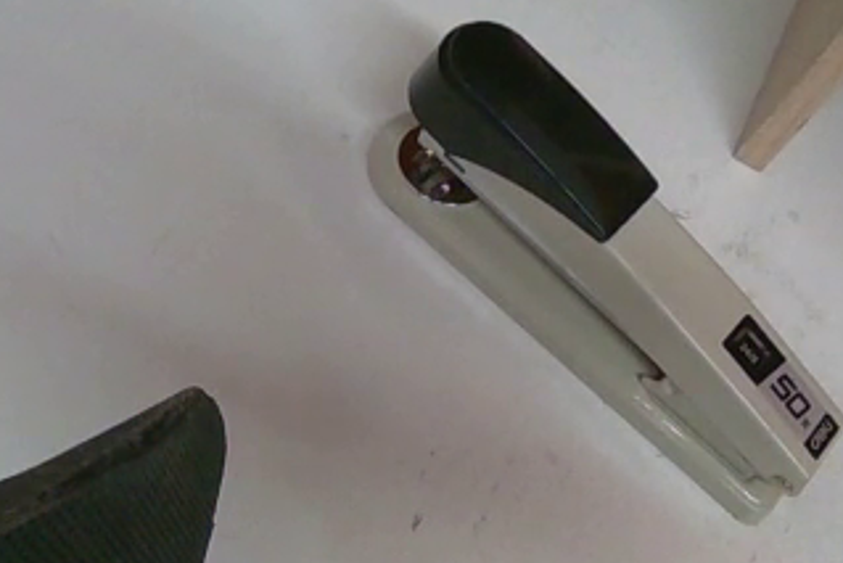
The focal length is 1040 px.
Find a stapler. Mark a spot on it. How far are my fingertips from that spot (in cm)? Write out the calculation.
Where the fingertips would meet: pixel (543, 412), depth ≈ 14.9 cm
Stapler: pixel (506, 167), depth ≈ 25.7 cm
Ahead = object depth - fingertip depth = 25.7 - 14.9 = 10.8 cm
Right of the fingertips ≈ -1.0 cm
Down from the fingertips ≈ -4.7 cm
Straight-line distance = √(ahead² + right² + down²) = √(10.8² + (-1.0)² + (-4.7)²) = 11.8 cm
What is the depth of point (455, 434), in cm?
27.0
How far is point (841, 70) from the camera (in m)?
0.301
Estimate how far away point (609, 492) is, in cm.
27.7
